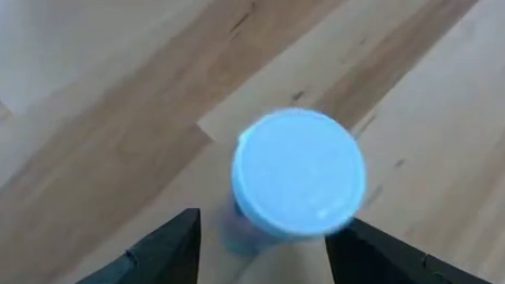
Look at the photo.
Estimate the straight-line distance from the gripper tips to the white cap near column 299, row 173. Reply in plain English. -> The gap between the jaw tips and the white cap near column 299, row 173 is about 45 millimetres.
